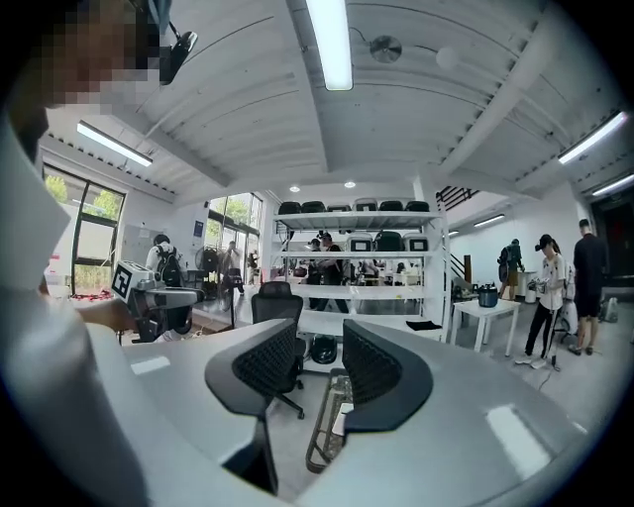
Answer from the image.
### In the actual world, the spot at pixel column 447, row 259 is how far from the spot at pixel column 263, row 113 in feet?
8.1 feet

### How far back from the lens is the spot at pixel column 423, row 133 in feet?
4.4 feet

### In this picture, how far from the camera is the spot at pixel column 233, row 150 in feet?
5.7 feet

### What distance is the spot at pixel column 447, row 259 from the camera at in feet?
4.1 feet

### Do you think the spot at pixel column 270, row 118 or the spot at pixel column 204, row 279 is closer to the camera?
the spot at pixel column 270, row 118

